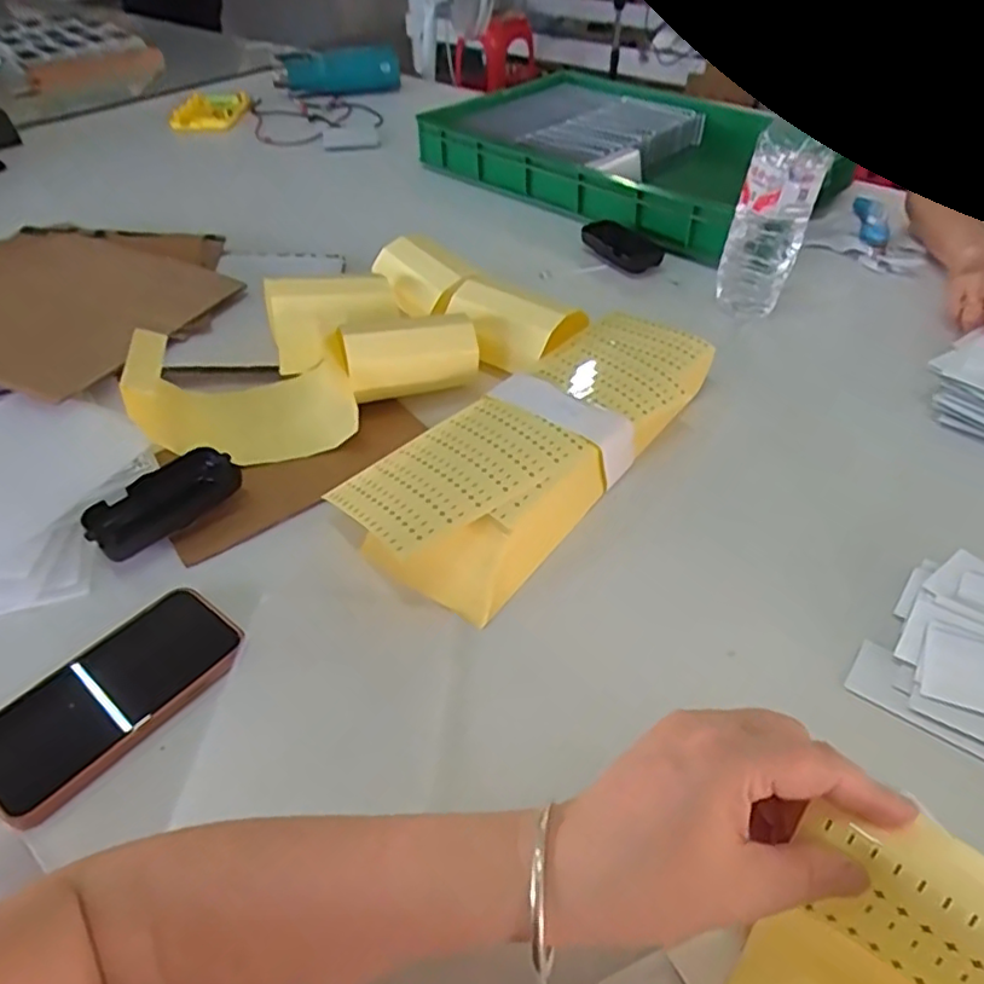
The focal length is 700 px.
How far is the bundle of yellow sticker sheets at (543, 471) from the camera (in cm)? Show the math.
Endpoints: (378, 570), (712, 348)
True size ~ 33.1 cm
Apparent size = sqrt((712 - 378)**2 + (570 - 348)**2) = 401 px
Depth = focal length * true size / apparent size = 700 * 33.1 / 401 = 57.8 cm
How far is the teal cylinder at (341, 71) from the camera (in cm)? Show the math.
Endpoints: (284, 77), (400, 66)
True size ~ 22.9 cm
Apparent size = sqrt((400 - 284)**2 + (77 - 66)**2) = 117 px
Depth = focal length * true size / apparent size = 700 * 22.9 / 117 = 137.0 cm
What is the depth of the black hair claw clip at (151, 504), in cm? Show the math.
Endpoints: (90, 541), (234, 464)
True size ~ 12.5 cm
Apparent size = sqrt((234 - 90)**2 + (541 - 464)**2) = 163 px
Depth = focal length * true size / apparent size = 700 * 12.5 / 163 = 53.7 cm
